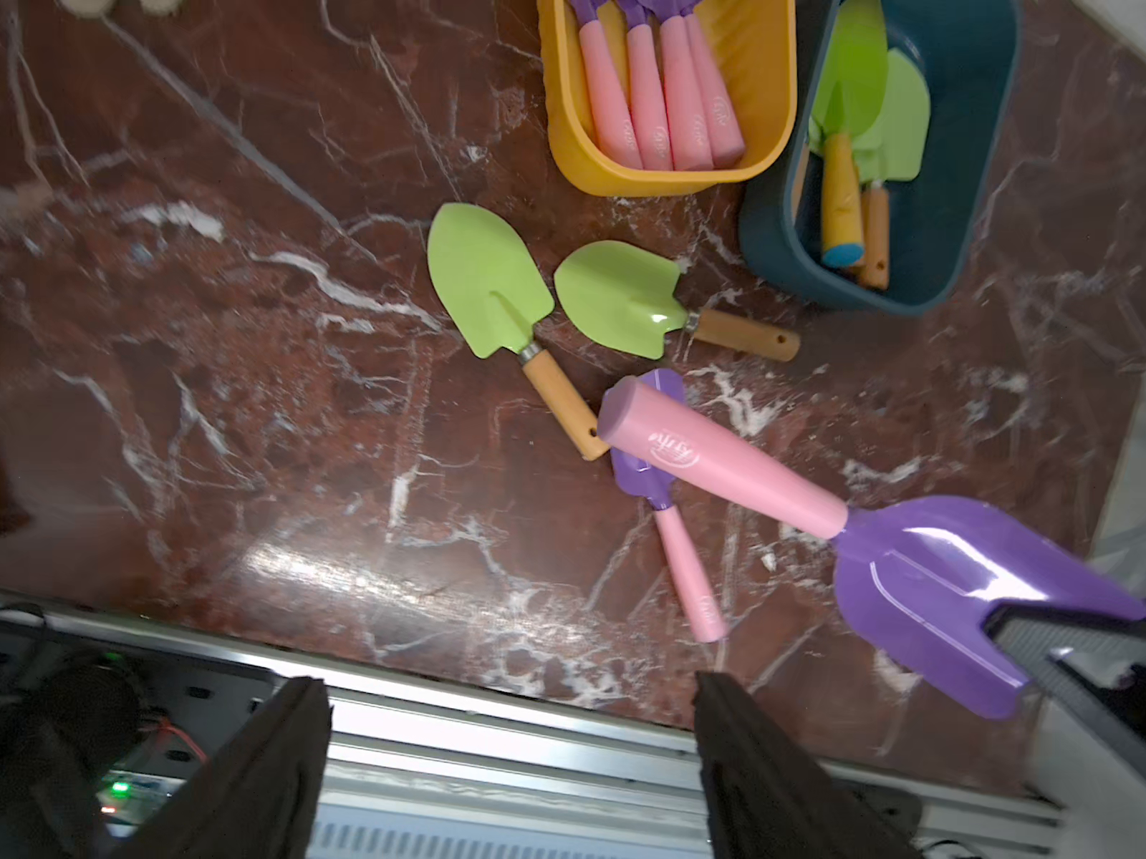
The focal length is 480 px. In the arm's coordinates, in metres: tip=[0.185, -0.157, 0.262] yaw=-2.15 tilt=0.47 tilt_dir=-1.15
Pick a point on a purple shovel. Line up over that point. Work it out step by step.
Purple shovel: at (694, 598)
Going straight down, the gripper lands at: (413, 475)
Error right in the picture ≈ 0.209 m
Error up in the picture ≈ -0.095 m
Picture right, in the arm's axes = (cos(yaw), sin(yaw)) = (cos(-2.15), sin(-2.15)) = (-0.547, -0.837)
Picture up, in the arm's axes = (-sin(yaw), cos(yaw)) = (0.837, -0.547)
Move = error right * picture right + error up * picture up = 0.209 * (-0.547, -0.837) + (-0.095) * (0.837, -0.547) = (-0.194, -0.123) m
Target = tip + move = (0.185, -0.157) + (-0.194, -0.123) = (-0.009, -0.280) m
Distance to move = sqrt((-0.194)^2 + (-0.123)^2) = 0.230 m
Already lined up (within 0.02 m)? 0.230 >= 0.02, so no
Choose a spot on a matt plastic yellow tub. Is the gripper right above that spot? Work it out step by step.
Matt plastic yellow tub: at (751, 28)
Going straight down, the gripper lands at: (413, 475)
Error right in the picture ≈ 0.233 m
Error up in the picture ≈ 0.290 m
Picture right, in the arm's axes = (cos(yaw), sin(yaw)) = (cos(-2.15), sin(-2.15)) = (-0.547, -0.837)
Picture up, in the arm's axes = (-sin(yaw), cos(yaw)) = (0.837, -0.547)
Move = error right * picture right + error up * picture up = 0.233 * (-0.547, -0.837) + 0.290 * (0.837, -0.547) = (0.115, -0.354) m
Target = tip + move = (0.185, -0.157) + (0.115, -0.354) = (0.300, -0.511) m
Distance to move = sqrt(0.115^2 + (-0.354)^2) = 0.372 m
Lined up (within 0.02 m)? 0.372 >= 0.02, so no
